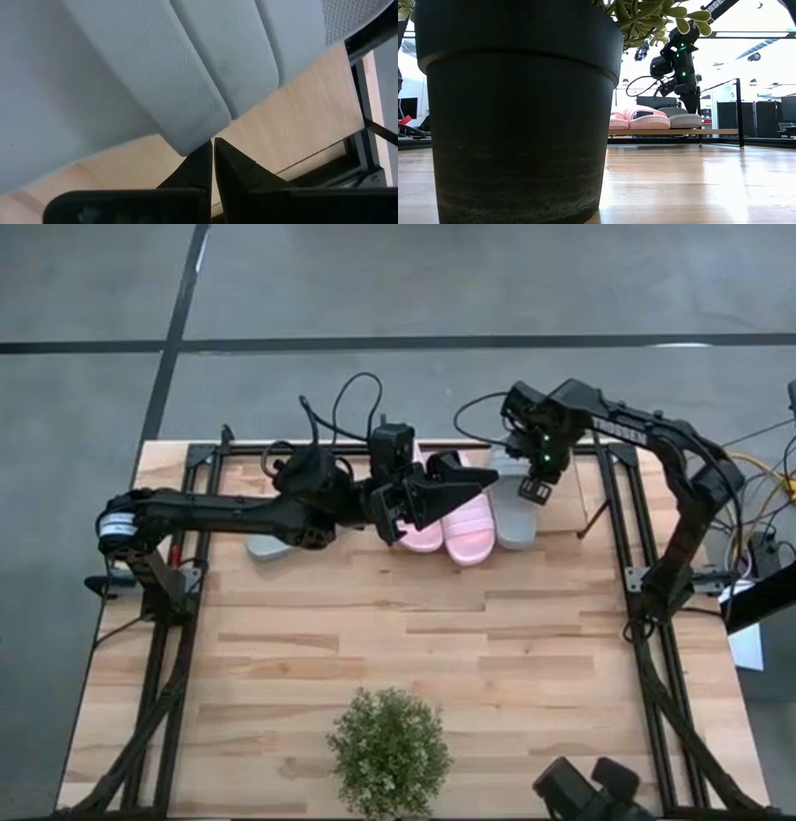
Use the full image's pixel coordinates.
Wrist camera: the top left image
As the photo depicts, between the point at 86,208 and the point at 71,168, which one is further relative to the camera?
the point at 71,168

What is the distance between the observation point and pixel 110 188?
216mm

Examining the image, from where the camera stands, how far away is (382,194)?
35mm

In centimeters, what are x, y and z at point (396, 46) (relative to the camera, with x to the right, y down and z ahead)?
(17.3, -5.5, 17.5)

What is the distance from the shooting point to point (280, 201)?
0.135ft

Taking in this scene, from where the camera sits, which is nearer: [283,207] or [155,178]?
[283,207]

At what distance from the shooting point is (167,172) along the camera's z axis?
0.705 feet

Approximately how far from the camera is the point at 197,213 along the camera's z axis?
36mm

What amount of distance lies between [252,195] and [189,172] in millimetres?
21

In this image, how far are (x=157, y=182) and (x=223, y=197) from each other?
0.15 m

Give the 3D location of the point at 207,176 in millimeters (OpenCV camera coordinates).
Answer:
(3, 21, 65)

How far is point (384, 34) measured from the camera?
14.3 cm

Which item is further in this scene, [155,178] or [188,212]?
[155,178]

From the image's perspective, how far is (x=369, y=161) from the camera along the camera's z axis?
212mm

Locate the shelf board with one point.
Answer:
(279, 125)

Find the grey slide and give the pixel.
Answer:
(193, 133)

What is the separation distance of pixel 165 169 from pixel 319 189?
7.52 inches

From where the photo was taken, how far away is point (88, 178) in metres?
0.21

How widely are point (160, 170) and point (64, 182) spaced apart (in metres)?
0.10
